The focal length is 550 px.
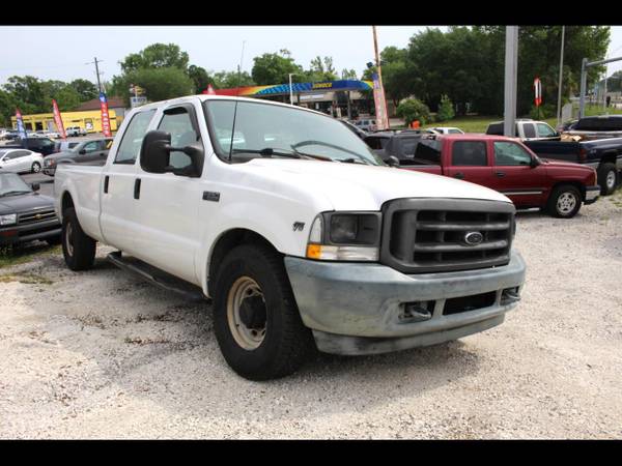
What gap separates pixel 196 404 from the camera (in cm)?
334

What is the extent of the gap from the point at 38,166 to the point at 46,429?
31.1 m

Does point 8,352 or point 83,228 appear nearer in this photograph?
point 8,352

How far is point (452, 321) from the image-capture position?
3.38m

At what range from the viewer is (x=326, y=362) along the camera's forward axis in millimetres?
3906

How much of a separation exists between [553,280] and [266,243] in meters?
4.34

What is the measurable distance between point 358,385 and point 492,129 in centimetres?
1937

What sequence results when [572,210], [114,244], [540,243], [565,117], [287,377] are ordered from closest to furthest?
[287,377]
[114,244]
[540,243]
[572,210]
[565,117]

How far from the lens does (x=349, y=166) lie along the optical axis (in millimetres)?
4180

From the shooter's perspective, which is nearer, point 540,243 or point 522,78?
point 540,243

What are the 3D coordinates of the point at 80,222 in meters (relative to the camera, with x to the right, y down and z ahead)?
(-2.72, -0.13, 6.44)

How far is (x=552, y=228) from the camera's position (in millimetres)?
10117

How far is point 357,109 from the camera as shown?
74.9 metres

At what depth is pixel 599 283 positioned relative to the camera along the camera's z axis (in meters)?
6.28

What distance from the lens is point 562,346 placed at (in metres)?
4.32

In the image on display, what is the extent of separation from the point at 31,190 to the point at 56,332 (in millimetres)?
6648

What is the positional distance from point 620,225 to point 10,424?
33.7 feet

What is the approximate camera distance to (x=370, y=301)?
3090 mm

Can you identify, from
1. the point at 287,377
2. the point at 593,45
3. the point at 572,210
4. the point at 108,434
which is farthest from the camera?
the point at 593,45

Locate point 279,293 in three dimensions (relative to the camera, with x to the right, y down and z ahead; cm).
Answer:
(-19, 37, 330)

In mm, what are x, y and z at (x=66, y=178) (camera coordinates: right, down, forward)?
(-3040, -678, 6789)

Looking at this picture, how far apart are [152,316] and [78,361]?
112 centimetres

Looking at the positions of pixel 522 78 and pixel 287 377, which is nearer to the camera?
pixel 287 377
